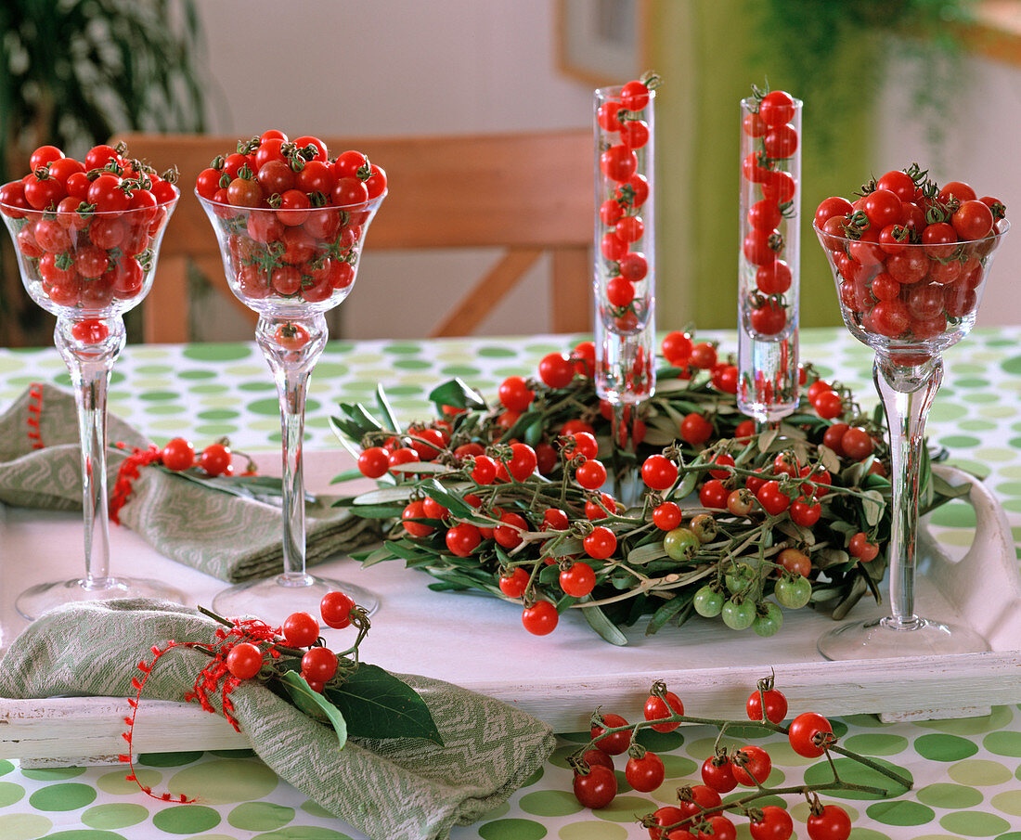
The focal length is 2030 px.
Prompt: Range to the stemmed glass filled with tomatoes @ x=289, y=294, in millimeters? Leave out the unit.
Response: 1238

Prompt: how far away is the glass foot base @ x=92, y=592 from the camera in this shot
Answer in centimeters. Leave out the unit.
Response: 132.3

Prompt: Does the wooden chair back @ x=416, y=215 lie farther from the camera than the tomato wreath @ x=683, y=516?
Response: yes

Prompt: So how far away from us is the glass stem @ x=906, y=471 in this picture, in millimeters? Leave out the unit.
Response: 1205

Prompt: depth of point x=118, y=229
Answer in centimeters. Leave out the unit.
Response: 123.1

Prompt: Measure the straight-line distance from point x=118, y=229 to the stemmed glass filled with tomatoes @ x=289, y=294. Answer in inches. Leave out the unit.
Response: 4.4

